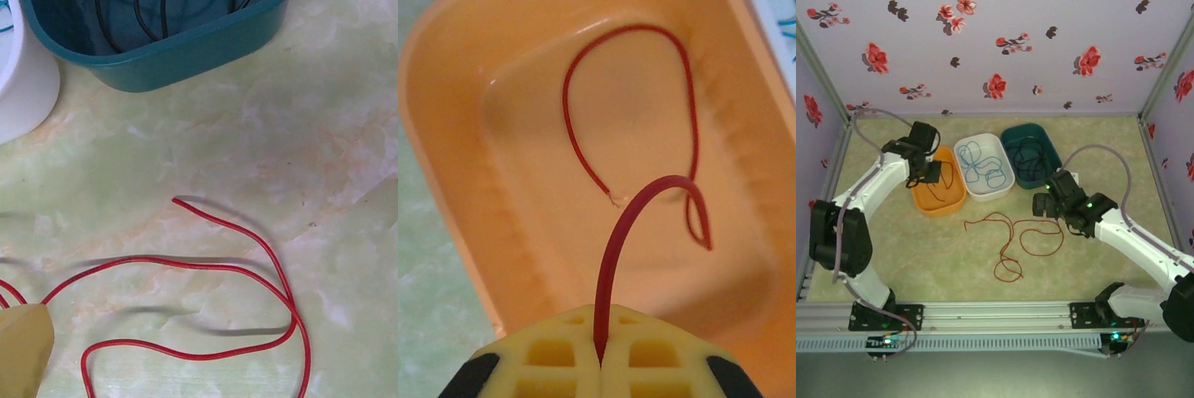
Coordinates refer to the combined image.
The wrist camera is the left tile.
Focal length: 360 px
**By how much, and which way, is the teal tray at <192, 50> off to the side of the gripper?**
1.9 cm left

**How much farther forward along the approach axis is the teal tray at <192, 50> than the fingertips?**
14.3 cm

